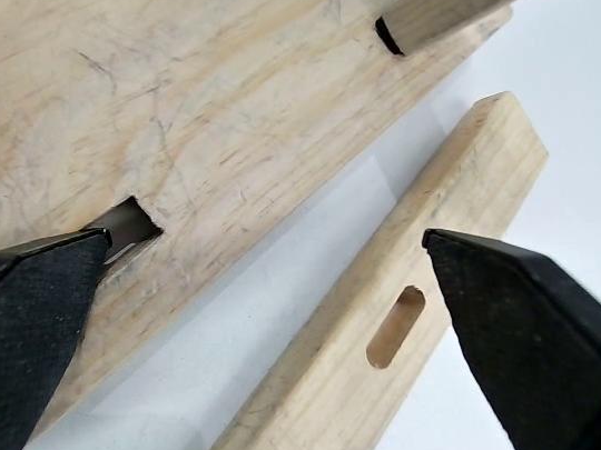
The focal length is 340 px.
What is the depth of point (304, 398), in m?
0.105
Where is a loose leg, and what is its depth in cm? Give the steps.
Pixel: (407, 342)
Edge pixels: (346, 271), (439, 341)
Apparent size = √((439 - 346)² + (341 - 271)²) = 116 px
Real size ≈ 4.2 cm
Distance from the camera = focal length · real size / apparent size = 340 · 4.2 / 116 = 12.3 cm
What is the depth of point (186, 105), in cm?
10.2
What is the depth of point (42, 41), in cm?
9.2
